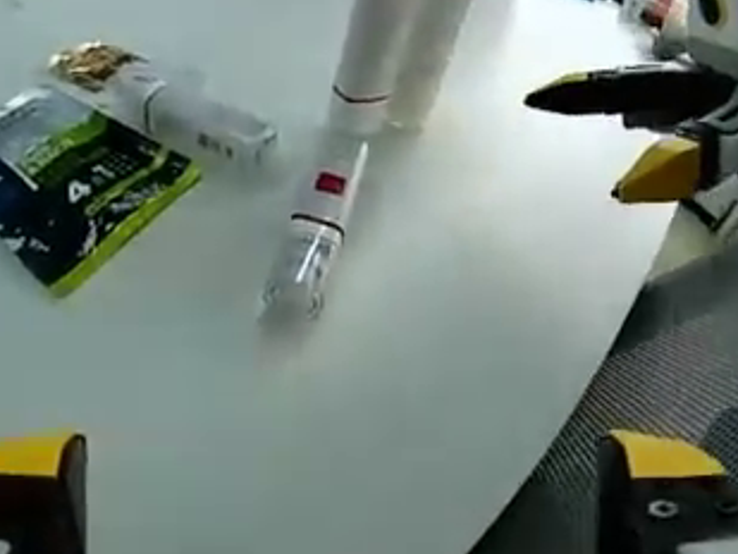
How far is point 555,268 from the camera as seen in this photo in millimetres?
320

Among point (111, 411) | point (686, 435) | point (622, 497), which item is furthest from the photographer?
point (686, 435)

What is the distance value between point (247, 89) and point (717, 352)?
0.381 m

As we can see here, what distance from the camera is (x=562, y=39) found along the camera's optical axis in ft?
2.271

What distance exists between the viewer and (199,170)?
288 mm

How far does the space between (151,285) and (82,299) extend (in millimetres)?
36

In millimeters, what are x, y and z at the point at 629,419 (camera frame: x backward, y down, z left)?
(-263, 88, -154)

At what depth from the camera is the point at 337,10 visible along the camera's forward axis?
0.509 metres

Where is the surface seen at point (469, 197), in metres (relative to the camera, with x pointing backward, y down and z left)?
(-0.343, -0.055, -0.070)

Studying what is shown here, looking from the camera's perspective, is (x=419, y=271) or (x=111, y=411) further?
(x=419, y=271)

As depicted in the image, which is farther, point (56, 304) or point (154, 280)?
point (154, 280)

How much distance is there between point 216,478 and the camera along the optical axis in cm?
18.4

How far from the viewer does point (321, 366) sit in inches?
9.09

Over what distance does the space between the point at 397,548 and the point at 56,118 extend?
1.055 ft

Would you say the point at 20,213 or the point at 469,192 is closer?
the point at 20,213

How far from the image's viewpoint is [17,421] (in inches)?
6.60

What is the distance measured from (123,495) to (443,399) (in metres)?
0.149

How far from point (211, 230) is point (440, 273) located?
5.16 inches

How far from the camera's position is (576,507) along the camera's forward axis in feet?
0.713

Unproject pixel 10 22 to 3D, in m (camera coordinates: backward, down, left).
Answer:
(-0.347, -0.234, 0.344)

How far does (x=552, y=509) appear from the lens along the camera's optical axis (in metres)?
0.217

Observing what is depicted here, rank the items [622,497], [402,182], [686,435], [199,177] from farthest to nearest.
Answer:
[402,182] → [199,177] → [686,435] → [622,497]

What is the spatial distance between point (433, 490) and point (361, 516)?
0.034 meters
